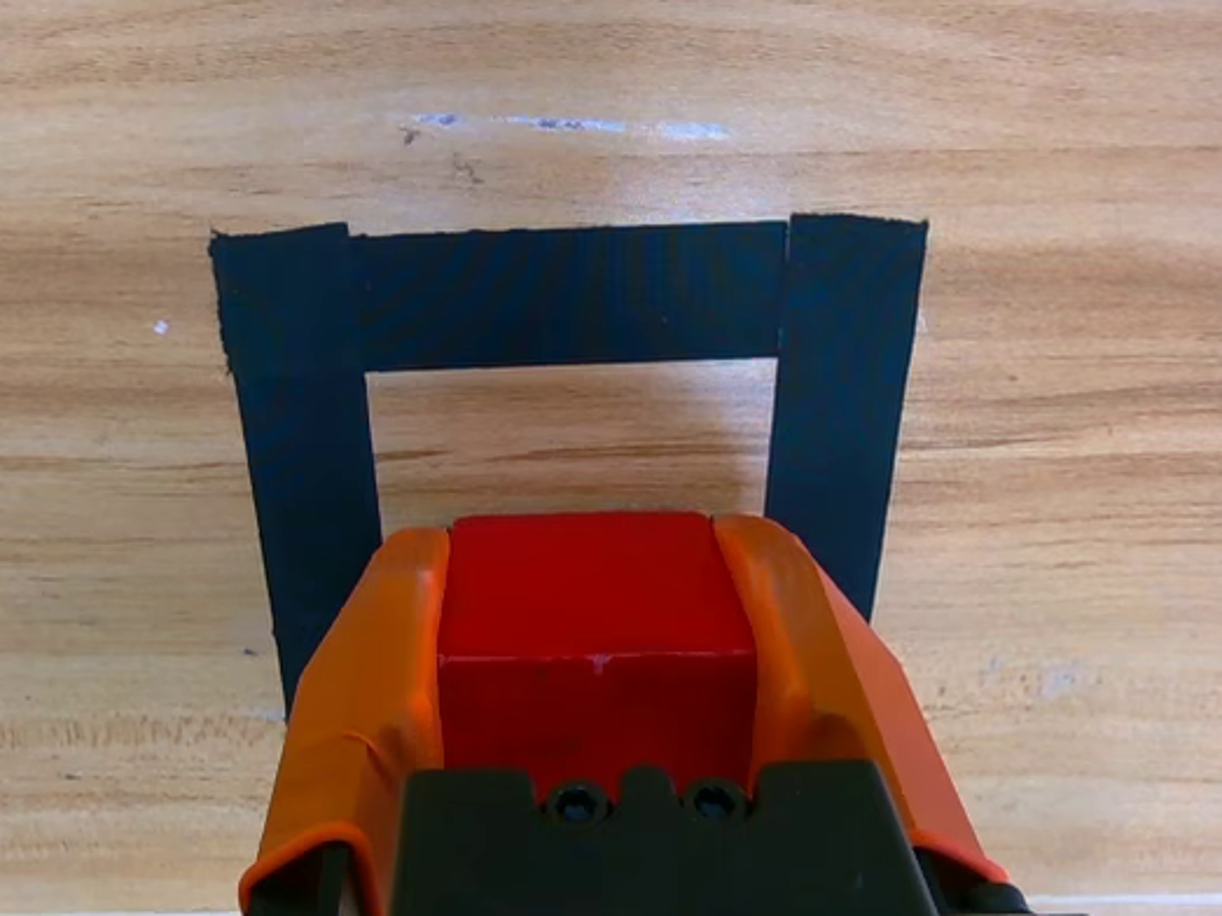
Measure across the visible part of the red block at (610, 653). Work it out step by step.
Actual size ≈ 3.8 cm
Edge pixels: (441, 659), (754, 649)
Size in pixels = √((754 - 441)² + (659 - 649)²) = 313 px
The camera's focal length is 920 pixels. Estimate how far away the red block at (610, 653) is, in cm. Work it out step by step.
Distance = focal length × actual size / size in pixels = 920 × 3.8 / 313 = 11.2 cm
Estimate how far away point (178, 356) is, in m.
0.138
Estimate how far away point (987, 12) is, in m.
0.120
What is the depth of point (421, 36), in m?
0.121
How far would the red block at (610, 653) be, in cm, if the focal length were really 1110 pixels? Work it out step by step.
Distance = focal length × actual size / size in pixels = 1110 × 3.8 / 313 = 13.5 cm
